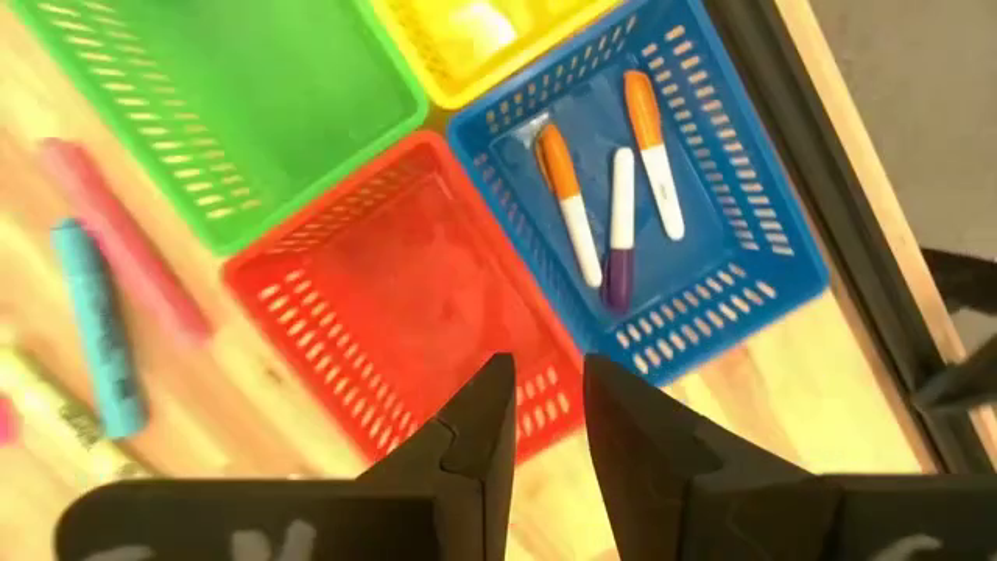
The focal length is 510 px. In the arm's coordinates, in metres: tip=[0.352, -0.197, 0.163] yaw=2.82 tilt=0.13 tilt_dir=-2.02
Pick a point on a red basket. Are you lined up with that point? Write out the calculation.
Red basket: at (415, 289)
Going straight down, the gripper lands at: (520, 267)
Offset right in the image ~ -0.055 m
Offset up in the image ~ -0.022 m
Image right, in the arm's axes = (cos(yaw), sin(yaw)) = (cos(2.82), sin(2.82)) = (-0.949, 0.316)
Image up, in the arm's axes = (-sin(yaw), cos(yaw)) = (-0.316, -0.949)
Move = offset right * image right + offset up * image up = -0.055 * (-0.949, 0.316) + (-0.022) * (-0.316, -0.949) = (0.059, 0.003) m
Target = tip + move = (0.352, -0.197) + (0.059, 0.003) = (0.411, -0.194) m
Distance to move = sqrt(0.059**2 + 0.003**2) = 0.059 m
Lined up (within 0.02 m)? 0.059 >= 0.02, so no
